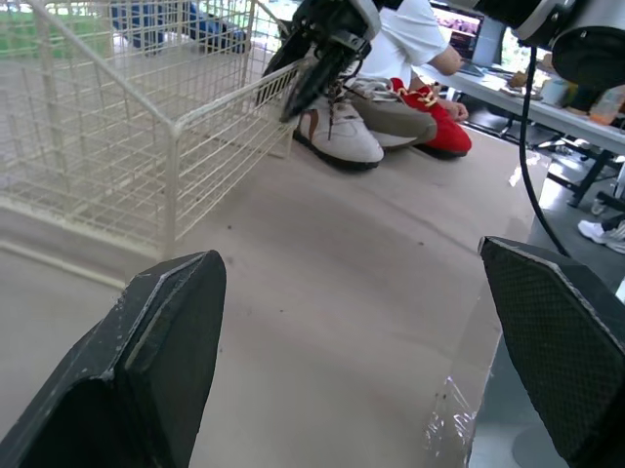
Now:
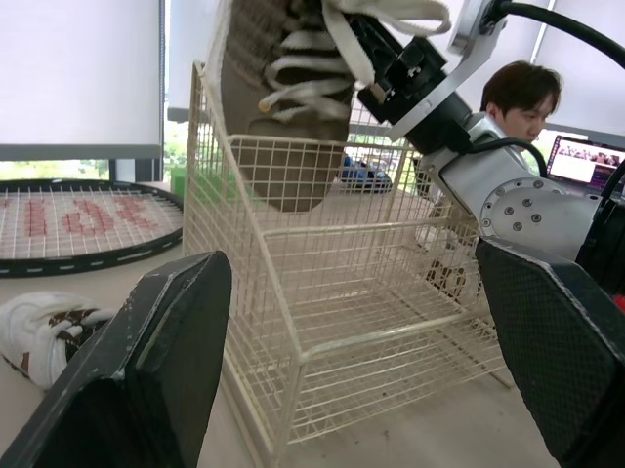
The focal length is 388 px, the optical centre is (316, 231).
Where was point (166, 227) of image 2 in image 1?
out of view
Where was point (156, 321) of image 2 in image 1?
on the gripper
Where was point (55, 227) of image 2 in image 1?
out of view
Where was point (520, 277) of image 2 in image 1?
on the gripper
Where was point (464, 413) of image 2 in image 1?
[307, 232]
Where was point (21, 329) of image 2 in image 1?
out of view
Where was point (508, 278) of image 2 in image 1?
on the gripper
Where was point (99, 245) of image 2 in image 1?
out of view
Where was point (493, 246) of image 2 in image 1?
on the gripper
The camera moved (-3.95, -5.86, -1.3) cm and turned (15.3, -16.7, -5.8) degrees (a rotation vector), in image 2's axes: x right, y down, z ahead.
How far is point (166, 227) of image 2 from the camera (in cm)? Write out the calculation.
Same point in image 1: out of view, so can't triangulate
Estimated depth ≈ 49.9 cm
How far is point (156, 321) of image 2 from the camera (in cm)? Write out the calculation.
Same point in image 1: it moves with the camera, so can't triangulate
Estimated depth ≈ 6.2 cm
